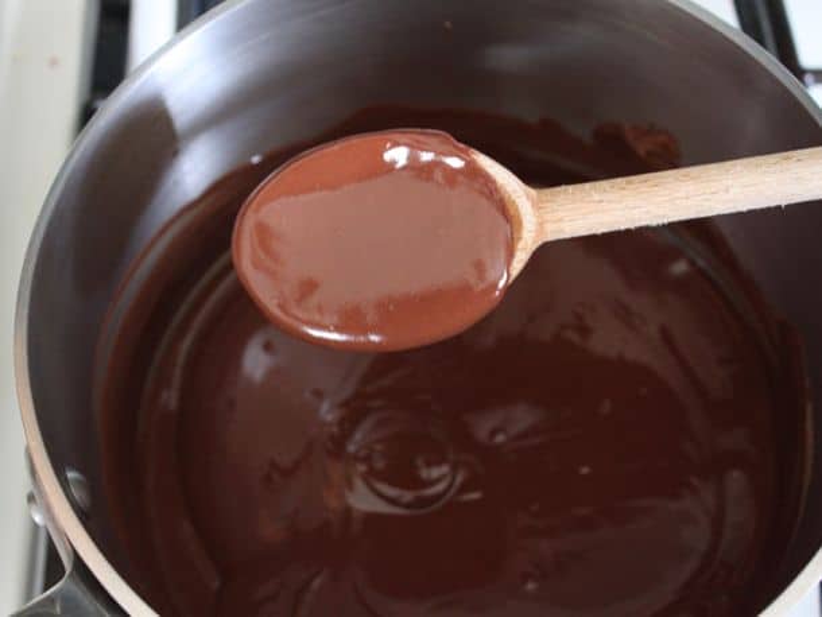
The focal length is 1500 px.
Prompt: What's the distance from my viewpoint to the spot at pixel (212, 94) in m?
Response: Approximately 0.391 metres.

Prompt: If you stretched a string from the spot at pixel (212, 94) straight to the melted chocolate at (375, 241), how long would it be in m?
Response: Approximately 0.075 metres.

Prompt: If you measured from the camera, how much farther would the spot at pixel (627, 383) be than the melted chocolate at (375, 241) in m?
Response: It's 0.058 metres deeper.

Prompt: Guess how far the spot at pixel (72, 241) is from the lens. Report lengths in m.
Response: Estimated at 0.357 metres.

